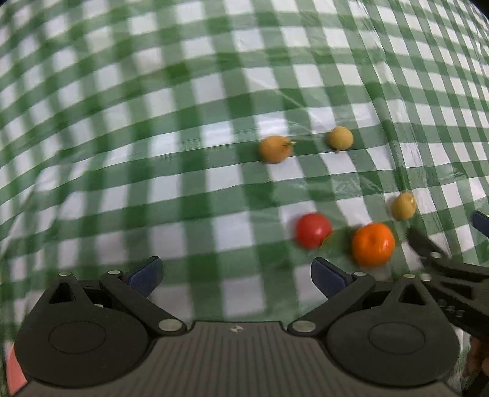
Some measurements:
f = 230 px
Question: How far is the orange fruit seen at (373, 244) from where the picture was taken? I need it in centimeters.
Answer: That's 15.8 cm.

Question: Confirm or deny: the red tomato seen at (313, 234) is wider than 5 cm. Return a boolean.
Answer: false

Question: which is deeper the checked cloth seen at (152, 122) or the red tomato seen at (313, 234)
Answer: The farther one is the checked cloth.

